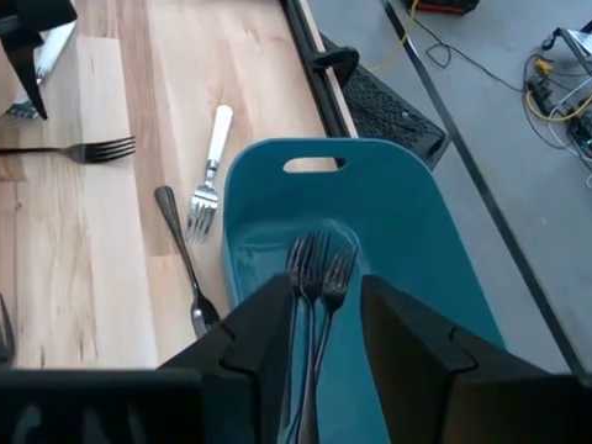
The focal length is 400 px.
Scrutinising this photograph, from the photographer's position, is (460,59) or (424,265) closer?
(424,265)

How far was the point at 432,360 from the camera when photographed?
64 mm

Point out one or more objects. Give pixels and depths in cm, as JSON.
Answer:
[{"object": "dark teal bin", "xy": [431, 247], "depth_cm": 35.0}]

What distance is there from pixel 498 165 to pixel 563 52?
1.36 meters

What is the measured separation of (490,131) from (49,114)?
211.0 cm

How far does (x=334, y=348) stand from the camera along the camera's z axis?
369 mm

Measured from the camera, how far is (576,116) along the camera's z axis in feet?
7.55

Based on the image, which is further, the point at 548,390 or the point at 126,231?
the point at 126,231

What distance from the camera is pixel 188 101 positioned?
44.1cm

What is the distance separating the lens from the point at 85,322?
31.2cm

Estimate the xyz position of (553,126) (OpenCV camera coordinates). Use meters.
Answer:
(1.452, -0.540, 2.269)

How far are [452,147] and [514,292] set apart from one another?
715mm

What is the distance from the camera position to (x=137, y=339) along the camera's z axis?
1.048ft

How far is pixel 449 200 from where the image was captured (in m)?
1.73

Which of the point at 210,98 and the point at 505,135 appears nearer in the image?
the point at 210,98

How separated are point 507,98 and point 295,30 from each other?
2128 millimetres

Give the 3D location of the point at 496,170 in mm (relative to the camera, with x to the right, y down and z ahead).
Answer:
(958, -245, 1924)

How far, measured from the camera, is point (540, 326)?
156.9 cm
